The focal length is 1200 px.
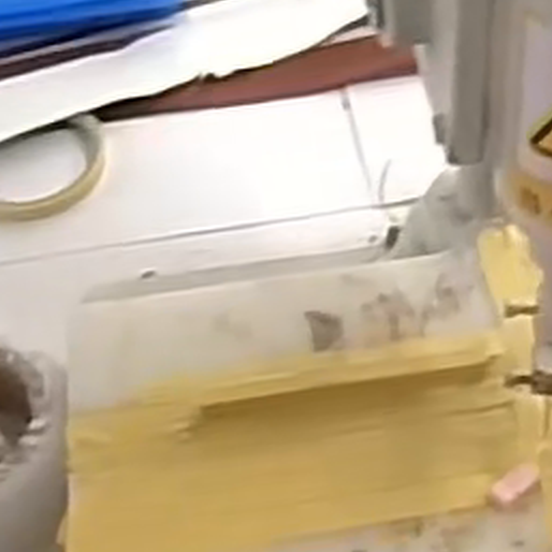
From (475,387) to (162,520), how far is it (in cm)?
15.0

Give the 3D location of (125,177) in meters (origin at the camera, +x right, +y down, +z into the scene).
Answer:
(-0.089, -0.059, 0.725)

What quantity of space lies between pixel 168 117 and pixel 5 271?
0.459ft

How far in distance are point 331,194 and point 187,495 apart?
9.53 inches

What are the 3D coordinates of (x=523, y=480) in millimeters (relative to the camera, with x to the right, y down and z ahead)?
(105, 87, 505)

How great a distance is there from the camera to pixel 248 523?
20.11 inches

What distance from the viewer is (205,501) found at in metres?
0.516

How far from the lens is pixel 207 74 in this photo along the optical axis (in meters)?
0.756

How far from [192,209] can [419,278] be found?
0.179 m

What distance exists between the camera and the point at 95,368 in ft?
1.850

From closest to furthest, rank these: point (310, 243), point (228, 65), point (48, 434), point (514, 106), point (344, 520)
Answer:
1. point (514, 106)
2. point (344, 520)
3. point (48, 434)
4. point (310, 243)
5. point (228, 65)

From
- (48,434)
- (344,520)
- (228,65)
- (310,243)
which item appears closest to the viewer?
(344,520)

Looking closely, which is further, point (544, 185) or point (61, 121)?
point (61, 121)

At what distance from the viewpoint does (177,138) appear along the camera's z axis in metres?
0.736

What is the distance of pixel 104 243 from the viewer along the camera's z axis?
70.4 centimetres

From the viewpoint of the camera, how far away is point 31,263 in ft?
2.282

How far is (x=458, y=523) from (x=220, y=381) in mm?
128

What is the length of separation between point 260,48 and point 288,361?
10.95 inches

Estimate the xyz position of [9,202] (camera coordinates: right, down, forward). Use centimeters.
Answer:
(-15.6, -4.3, 71.6)

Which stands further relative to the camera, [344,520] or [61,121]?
[61,121]

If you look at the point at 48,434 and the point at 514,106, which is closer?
the point at 514,106

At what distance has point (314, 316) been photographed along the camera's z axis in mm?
572

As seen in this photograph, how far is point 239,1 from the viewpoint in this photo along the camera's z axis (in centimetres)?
79.8
